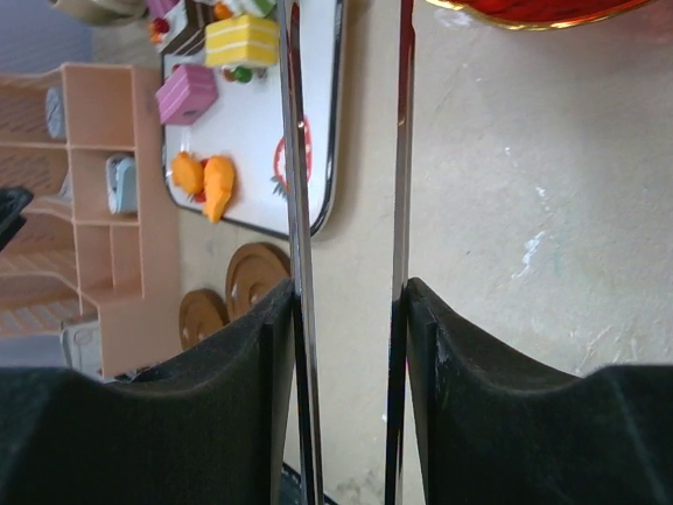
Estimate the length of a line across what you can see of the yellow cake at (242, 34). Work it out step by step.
Real size: about 3.5 cm
Edge pixels: (242, 15), (242, 64)
Apparent size = 64 - 15 = 49 px
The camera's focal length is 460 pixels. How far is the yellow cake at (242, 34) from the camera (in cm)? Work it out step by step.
Distance = focal length * real size / apparent size = 460 * 3.5 / 49 = 32.9 cm
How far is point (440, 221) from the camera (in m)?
0.27
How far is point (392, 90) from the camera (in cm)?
28.6
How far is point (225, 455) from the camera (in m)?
0.07
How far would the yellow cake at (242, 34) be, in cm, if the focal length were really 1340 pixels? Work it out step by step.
Distance = focal length * real size / apparent size = 1340 * 3.5 / 49 = 95.7 cm
